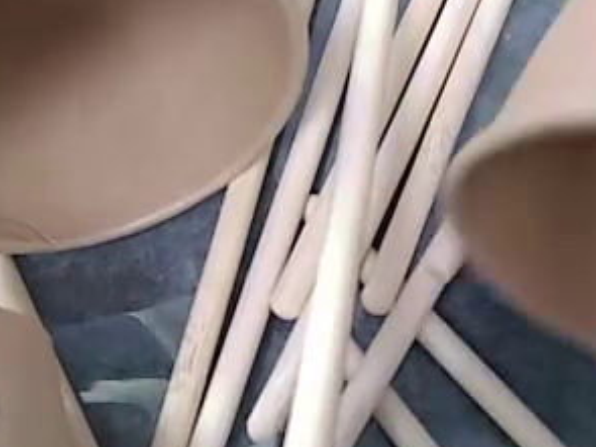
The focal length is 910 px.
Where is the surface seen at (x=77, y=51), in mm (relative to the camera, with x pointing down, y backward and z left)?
(-32, -178, 41)

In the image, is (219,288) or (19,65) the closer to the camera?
(219,288)

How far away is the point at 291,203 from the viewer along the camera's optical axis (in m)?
0.16

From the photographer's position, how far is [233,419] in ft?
0.48

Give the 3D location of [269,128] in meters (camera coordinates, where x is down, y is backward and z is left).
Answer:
(-0.016, -0.155, 0.005)

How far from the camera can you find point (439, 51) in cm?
17.0

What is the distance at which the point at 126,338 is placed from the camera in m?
0.16

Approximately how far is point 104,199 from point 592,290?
0.09m

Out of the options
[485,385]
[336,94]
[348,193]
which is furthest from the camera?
[336,94]

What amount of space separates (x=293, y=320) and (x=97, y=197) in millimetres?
42

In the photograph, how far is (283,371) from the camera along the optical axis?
14.5cm

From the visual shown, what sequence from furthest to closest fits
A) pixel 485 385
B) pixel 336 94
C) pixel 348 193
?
pixel 336 94 → pixel 485 385 → pixel 348 193

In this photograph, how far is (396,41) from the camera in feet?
0.57

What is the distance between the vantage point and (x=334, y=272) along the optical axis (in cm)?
11.5

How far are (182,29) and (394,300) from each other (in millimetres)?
61

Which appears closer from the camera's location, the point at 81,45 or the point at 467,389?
the point at 467,389

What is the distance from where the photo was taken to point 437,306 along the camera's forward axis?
6.33 inches

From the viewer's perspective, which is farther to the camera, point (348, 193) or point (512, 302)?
point (512, 302)

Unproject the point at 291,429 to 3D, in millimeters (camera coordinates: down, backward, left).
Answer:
(24, -106, 1)

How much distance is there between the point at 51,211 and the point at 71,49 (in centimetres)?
3.3

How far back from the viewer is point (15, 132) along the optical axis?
17.0 centimetres

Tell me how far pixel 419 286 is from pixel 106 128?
0.07 metres
